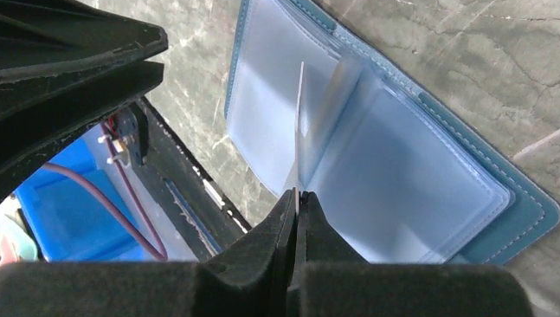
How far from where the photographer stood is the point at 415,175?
5.43 inches

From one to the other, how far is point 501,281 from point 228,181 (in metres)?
0.26

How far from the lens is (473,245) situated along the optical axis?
0.425ft

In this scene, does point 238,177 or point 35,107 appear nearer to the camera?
point 35,107

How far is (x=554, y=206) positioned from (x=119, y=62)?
162 mm

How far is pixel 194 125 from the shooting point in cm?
29.6

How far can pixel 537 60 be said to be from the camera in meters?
0.10

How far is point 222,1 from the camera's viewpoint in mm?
208

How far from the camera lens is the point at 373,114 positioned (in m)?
0.14

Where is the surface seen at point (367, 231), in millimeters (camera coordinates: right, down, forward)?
(40, 33, 168)

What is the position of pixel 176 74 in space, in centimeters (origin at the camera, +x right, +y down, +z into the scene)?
(-7.8, -6.3, 29.1)

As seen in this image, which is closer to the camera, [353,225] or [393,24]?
[393,24]

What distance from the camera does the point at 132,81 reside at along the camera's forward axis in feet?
0.59

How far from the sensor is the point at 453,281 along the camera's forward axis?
0.03m

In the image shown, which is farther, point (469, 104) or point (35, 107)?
point (35, 107)

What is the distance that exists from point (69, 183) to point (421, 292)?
2.101ft
